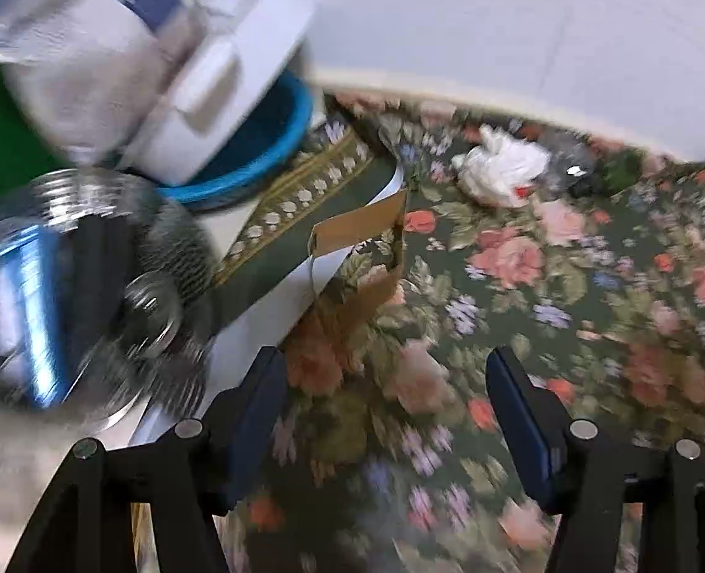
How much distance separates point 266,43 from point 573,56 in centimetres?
27.2

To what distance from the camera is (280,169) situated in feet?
0.930

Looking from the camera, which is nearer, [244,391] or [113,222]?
[244,391]

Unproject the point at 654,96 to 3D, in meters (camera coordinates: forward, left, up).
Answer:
(0.258, -0.303, 0.189)

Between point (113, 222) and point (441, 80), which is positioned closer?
point (113, 222)

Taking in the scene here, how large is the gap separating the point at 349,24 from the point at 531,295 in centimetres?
27.5

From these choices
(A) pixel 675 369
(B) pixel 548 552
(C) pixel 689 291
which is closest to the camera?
(B) pixel 548 552

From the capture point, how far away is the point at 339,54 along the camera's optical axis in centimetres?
30.5

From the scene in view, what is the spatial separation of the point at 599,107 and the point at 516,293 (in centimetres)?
22.6

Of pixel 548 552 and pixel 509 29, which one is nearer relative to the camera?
pixel 548 552

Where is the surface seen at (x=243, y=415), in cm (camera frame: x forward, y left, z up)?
(8.3, 2.6, -3.0)

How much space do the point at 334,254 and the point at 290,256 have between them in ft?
0.105

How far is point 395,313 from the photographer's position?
0.255 m

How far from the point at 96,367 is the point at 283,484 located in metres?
0.122

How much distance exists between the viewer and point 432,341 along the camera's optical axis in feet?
0.806

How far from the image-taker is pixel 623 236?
0.294 m

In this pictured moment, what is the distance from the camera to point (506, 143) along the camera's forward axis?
292 millimetres

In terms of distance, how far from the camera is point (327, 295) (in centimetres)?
26.0

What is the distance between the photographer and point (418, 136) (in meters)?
0.342

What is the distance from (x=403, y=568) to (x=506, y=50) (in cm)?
40.1

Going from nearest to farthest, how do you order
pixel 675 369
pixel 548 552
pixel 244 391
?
pixel 244 391 < pixel 548 552 < pixel 675 369

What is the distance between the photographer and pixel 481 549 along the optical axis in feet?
0.587

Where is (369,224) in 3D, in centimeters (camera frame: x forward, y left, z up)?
(24.5, -1.1, 4.0)
